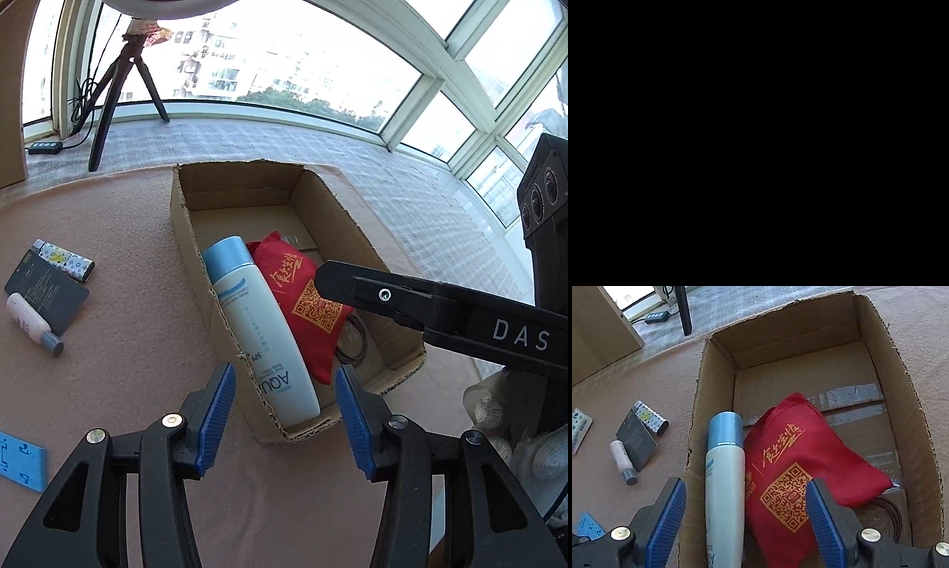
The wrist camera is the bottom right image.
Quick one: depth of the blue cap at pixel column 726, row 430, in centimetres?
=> 20 cm
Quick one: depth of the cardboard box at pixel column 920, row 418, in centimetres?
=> 14 cm
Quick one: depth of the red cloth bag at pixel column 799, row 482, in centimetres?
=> 17 cm
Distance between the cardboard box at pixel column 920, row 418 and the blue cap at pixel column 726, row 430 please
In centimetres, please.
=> 14 cm
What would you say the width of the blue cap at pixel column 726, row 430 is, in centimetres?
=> 3 cm
